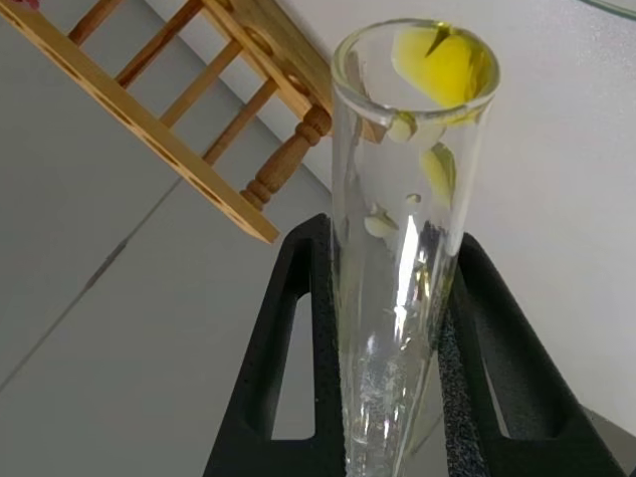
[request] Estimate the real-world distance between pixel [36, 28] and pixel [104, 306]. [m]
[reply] 0.320 m
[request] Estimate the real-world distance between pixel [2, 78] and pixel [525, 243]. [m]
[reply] 0.374 m
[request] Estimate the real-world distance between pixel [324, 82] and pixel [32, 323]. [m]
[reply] 0.335 m
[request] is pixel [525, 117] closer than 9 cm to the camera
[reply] no
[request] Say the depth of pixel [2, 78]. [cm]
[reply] 46.5 cm
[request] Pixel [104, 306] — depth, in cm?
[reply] 54.4 cm
